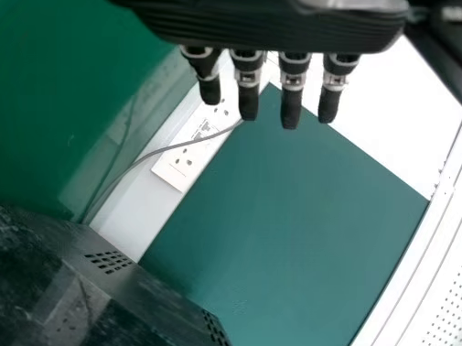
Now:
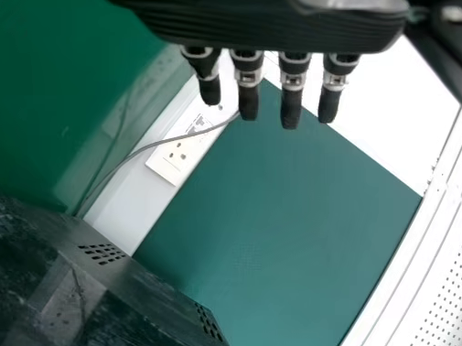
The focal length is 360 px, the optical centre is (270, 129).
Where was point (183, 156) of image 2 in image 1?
[189, 162]
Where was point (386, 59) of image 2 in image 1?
[392, 62]
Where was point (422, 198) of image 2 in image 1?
[429, 201]
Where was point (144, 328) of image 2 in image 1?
[151, 339]
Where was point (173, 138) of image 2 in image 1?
[179, 144]
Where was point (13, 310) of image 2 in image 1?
[20, 327]
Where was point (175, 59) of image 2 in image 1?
[180, 65]
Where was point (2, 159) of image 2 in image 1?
[7, 169]
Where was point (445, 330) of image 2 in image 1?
[453, 334]
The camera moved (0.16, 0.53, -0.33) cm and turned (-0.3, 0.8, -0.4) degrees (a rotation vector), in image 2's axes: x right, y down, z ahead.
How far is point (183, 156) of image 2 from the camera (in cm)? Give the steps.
In image 1: (189, 162)
Lens distortion: small
Corrected for the turn = (189, 162) rotated by (0.3, -0.8, 0.4) degrees = (184, 160)
Shift in y = 160 - 156 = 4 px, too small to triangulate
Estimated depth ~ 59.3 cm
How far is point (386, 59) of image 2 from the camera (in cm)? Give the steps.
In image 1: (392, 62)
Lens distortion: too large to triangulate
Estimated depth ~ 73.6 cm
